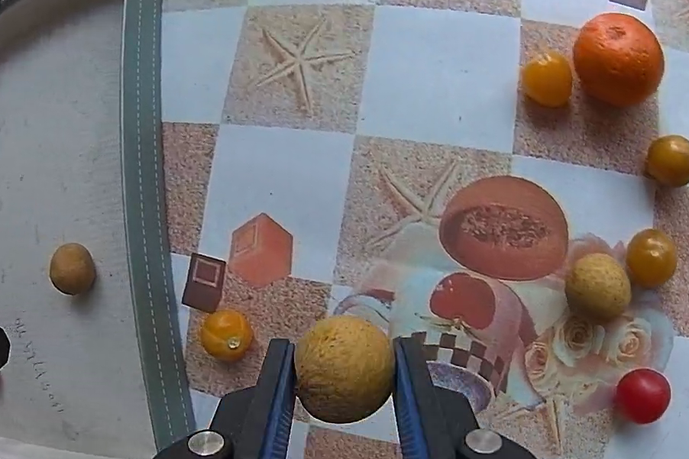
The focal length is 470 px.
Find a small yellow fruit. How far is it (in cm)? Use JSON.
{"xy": [225, 333], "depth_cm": 18.8}
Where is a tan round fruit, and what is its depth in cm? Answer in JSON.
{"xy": [344, 369], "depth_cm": 10.3}
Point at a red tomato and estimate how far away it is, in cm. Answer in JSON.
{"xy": [643, 395], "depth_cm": 14.7}
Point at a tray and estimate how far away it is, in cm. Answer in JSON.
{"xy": [10, 172], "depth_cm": 24.5}
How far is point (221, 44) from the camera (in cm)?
21.6
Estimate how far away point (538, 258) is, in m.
0.177
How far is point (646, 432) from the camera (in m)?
0.159
